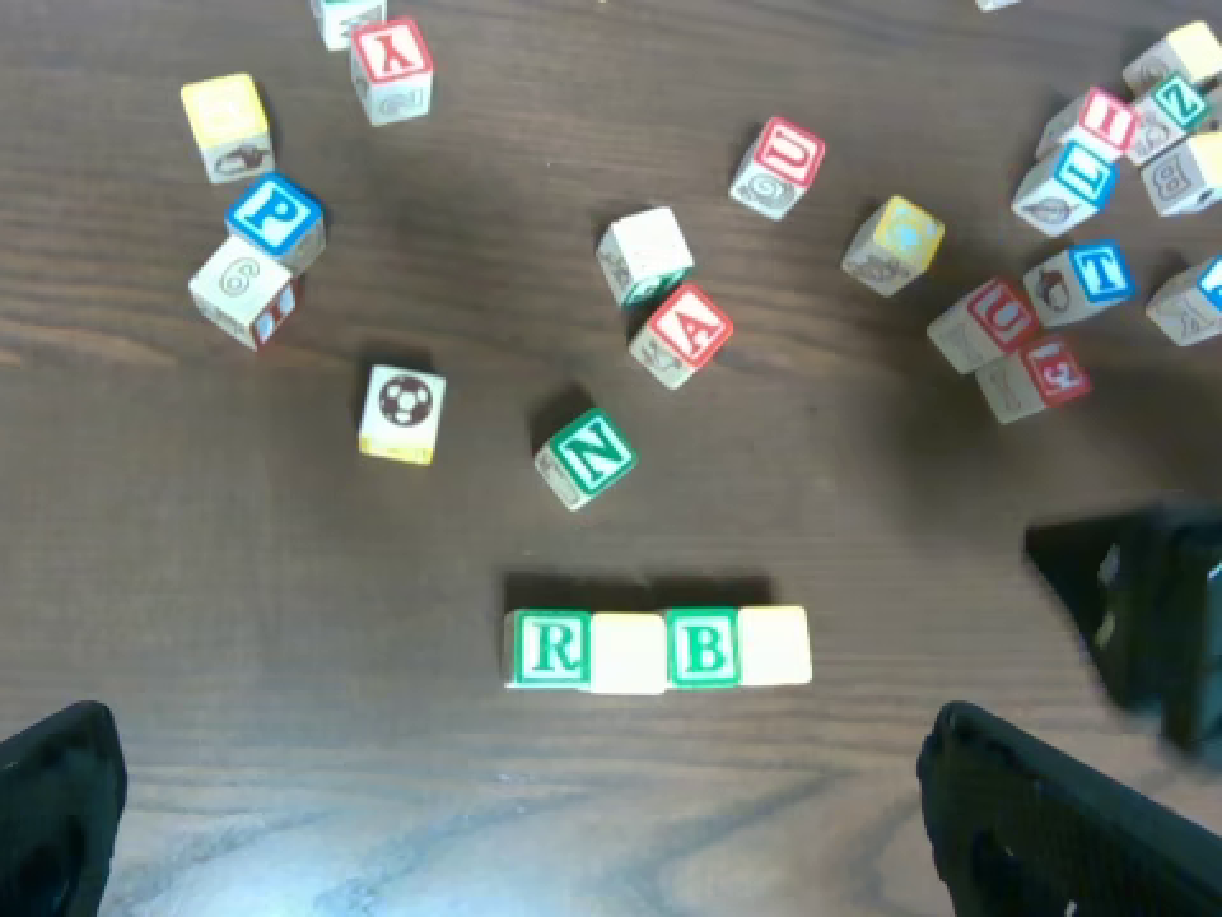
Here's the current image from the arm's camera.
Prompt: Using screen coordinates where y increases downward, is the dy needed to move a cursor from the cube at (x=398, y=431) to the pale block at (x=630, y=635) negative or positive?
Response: positive

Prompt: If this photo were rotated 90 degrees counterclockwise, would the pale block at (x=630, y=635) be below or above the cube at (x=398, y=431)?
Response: above

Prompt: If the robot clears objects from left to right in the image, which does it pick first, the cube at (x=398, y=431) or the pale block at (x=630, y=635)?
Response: the cube

